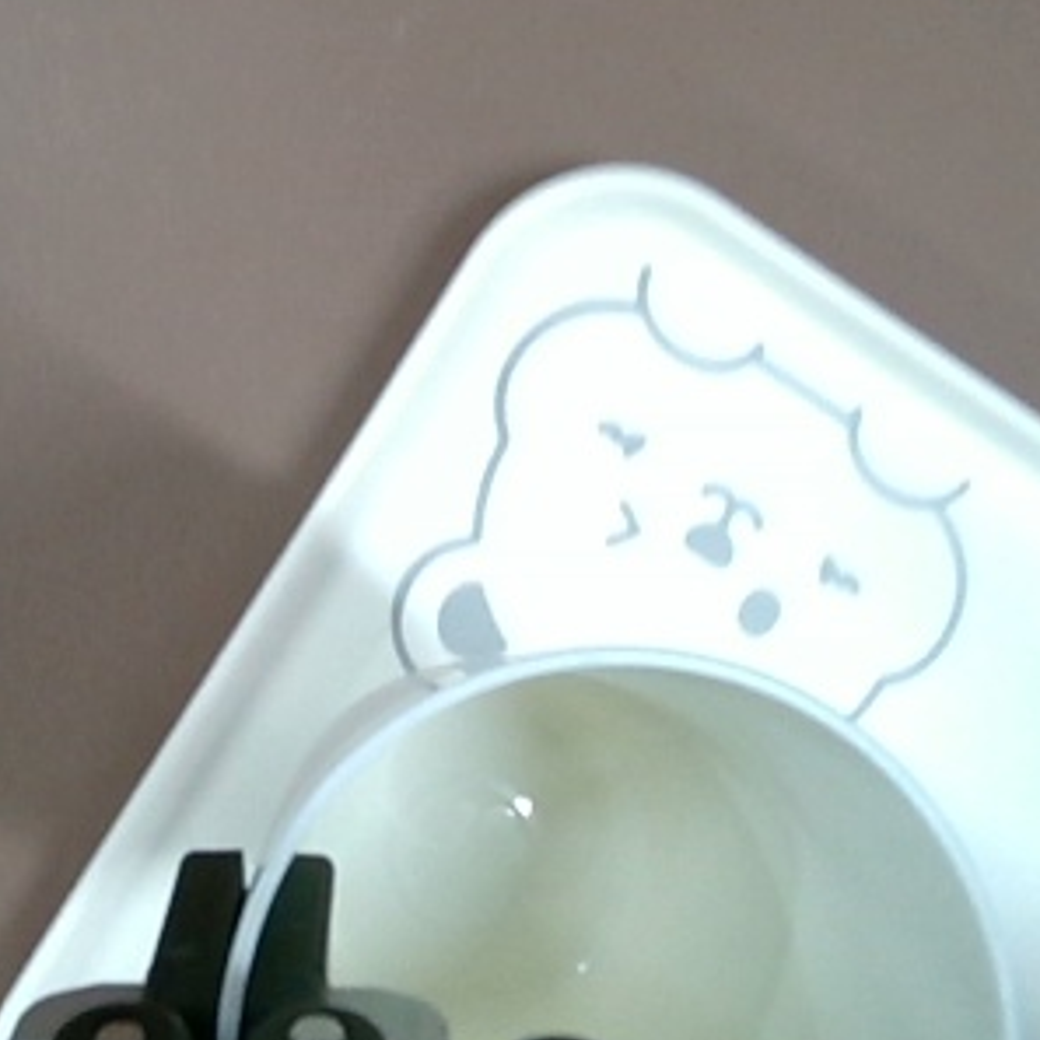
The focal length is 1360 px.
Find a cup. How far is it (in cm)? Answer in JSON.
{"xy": [642, 856], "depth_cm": 20.0}
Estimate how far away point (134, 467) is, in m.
0.244
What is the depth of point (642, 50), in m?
0.253
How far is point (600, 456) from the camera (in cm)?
24.9
